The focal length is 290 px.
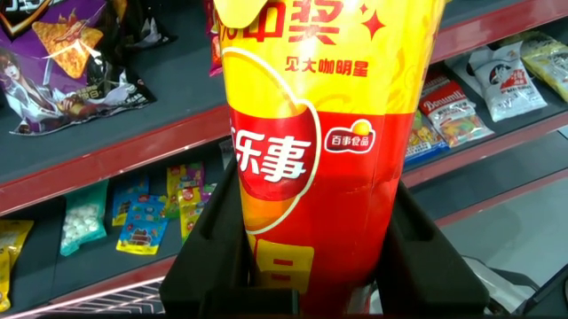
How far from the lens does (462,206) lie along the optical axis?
3.147 ft

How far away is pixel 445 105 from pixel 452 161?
0.154m

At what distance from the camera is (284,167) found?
0.063 metres

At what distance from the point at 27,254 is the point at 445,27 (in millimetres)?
1092

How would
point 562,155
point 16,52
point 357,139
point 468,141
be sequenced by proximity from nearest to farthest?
point 357,139
point 16,52
point 468,141
point 562,155

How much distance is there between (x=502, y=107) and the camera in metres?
0.761

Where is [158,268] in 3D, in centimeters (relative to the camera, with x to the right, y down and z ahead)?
(-32.4, 27.2, 71.6)

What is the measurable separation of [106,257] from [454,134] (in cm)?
95.9

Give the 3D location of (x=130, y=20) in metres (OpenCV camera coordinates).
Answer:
(-0.234, -0.212, 0.422)

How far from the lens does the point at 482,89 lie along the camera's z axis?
31.62 inches

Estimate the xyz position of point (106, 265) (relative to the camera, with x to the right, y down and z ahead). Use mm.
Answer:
(-459, 264, 715)

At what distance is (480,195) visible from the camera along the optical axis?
972mm

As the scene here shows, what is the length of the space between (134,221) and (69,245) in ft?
0.626

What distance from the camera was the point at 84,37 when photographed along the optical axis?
1.131 ft

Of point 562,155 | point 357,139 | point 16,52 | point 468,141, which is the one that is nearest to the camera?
point 357,139

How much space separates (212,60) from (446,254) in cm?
40.8

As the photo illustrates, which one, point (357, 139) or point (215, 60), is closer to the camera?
point (357, 139)

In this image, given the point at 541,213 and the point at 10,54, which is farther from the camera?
the point at 541,213

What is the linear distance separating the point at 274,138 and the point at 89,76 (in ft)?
1.276

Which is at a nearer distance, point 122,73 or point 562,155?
point 122,73

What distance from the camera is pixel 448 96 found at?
2.561 feet

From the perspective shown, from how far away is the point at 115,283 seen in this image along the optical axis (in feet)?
2.332

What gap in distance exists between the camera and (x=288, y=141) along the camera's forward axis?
2.40 inches
